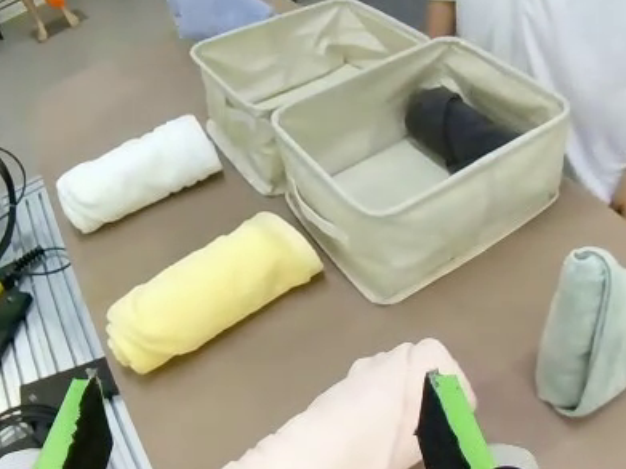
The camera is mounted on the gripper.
distance from camera to pixel (x=516, y=45)? A rough figure will do. ~74 centimeters
Determine whether pixel (x=12, y=223) is positioned at a distance of less than 200 centimeters from the camera. Answer yes or no. yes
Measure the straight-line distance from pixel (x=373, y=181) to pixel (x=12, y=223). A rough figure will do. ~66 centimeters
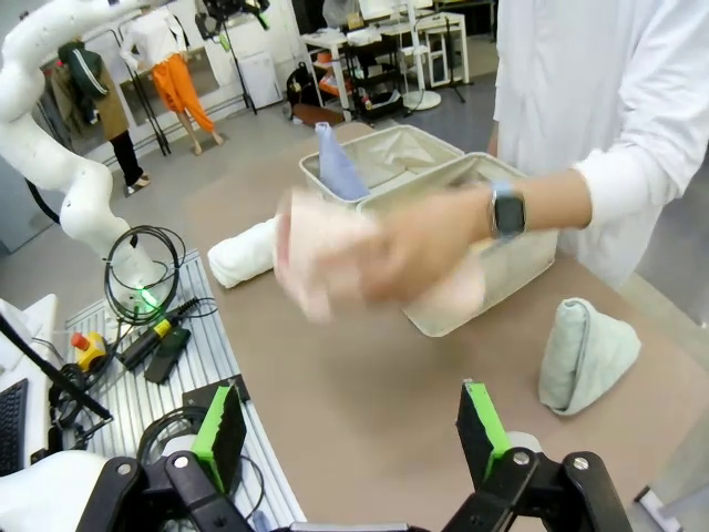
distance from camera to pixel (x=566, y=157)? A rough figure will do. ~61 centimeters
Determine whether pixel (x=525, y=121) is positioned at a distance of less than 95 centimeters from the camera. Answer yes or no. yes
Measure the straight-line distance from pixel (x=103, y=501) to pixel (x=336, y=27). A rough figure will do. ~367 centimeters
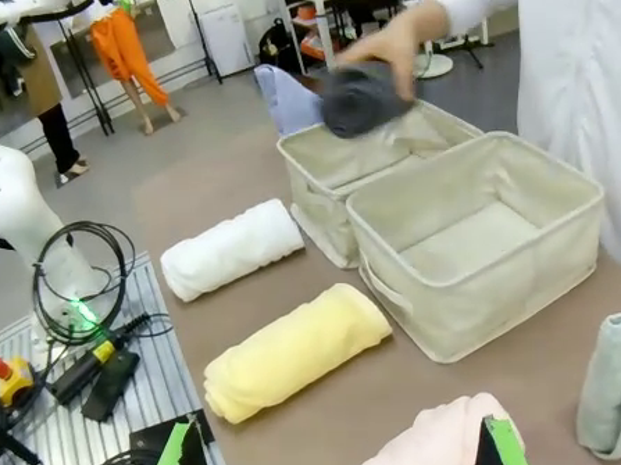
distance from camera to pixel (x=318, y=7)? A rough figure will do. ~303 centimeters
Determine whether pixel (x=613, y=201) is positioned at a distance of less than 100 centimeters from the camera. Answer yes or no. yes
Measure the straight-line distance from pixel (x=214, y=271) to pixel (x=182, y=131). A rough figure will do. ~301 centimeters
